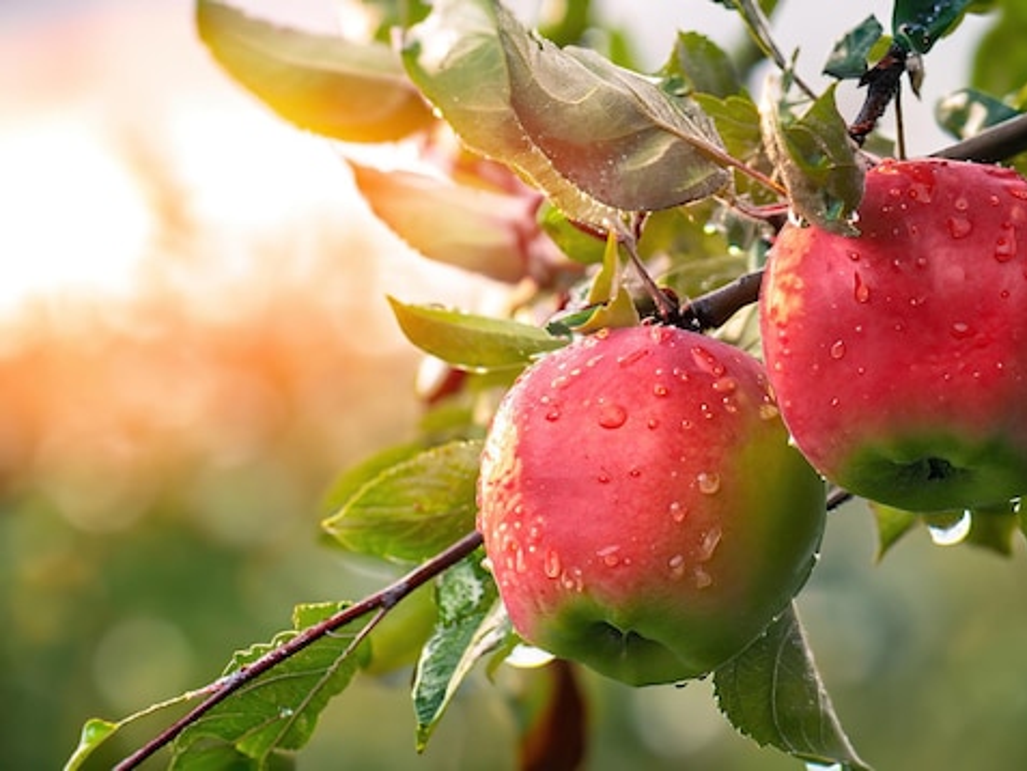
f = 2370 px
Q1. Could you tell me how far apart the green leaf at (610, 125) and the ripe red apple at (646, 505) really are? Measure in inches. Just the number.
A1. 3.0

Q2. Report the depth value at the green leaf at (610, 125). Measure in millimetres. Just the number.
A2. 467

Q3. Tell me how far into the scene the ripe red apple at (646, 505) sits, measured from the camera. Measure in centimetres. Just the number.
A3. 47.8

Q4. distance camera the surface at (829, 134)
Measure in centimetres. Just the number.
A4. 44.3

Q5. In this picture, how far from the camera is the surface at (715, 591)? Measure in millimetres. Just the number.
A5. 480

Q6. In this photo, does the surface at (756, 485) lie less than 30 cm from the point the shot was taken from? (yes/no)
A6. No.

